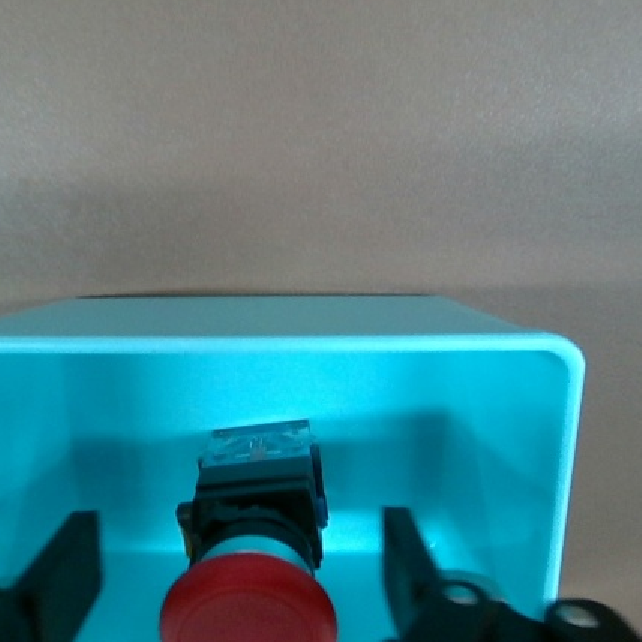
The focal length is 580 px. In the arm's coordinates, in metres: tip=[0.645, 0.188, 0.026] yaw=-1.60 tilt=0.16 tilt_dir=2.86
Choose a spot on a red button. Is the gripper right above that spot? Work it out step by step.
Red button: pixel (249, 615)
Spot straight below the gripper: (242, 530)
Gap right in the image ~ 0.006 m
Gap up in the image ~ 0.011 m, ignoring height (the point only appears below the landing spot because of the viewpoint)
Image right, in the arm's axes = (cos(yaw), sin(yaw)) = (cos(-1.60), sin(-1.60)) = (-0.029, -1.000)
Image up, in the arm's axes = (-sin(yaw), cos(yaw)) = (1.000, -0.029)
Move = gap right * image right + gap up * image up = 0.006 * (-0.029, -1.000) + 0.011 * (1.000, -0.029) = (0.011, -0.006) m
Goal = tip + move = (0.645, 0.188) + (0.011, -0.006) = (0.656, 0.182) m
Length of the move = sqrt(0.011**2 + (-0.006)**2) = 0.013 m
Lined up (within 0.02 m)? 0.013 < 0.02, so yes
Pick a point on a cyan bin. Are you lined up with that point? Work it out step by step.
Cyan bin: pixel (230, 347)
Spot straight below the gripper: (242, 530)
Gap right in the image ~ 0.002 m
Gap up in the image ~ 0.064 m
Image right, in the arm's axes = (cos(yaw), sin(yaw)) = (cos(-1.60), sin(-1.60)) = (-0.029, -1.000)
Image up, in the arm's axes = (-sin(yaw), cos(yaw)) = (1.000, -0.029)
Move = gap right * image right + gap up * image up = 0.002 * (-0.029, -1.000) + 0.064 * (1.000, -0.029) = (0.064, -0.004) m
Goal = tip + move = (0.645, 0.188) + (0.064, -0.004) = (0.709, 0.184) m
Length of the move = sqrt(0.064**2 + (-0.004)**2) = 0.064 m
Lined up (within 0.02 m)? 0.064 >= 0.02, so no
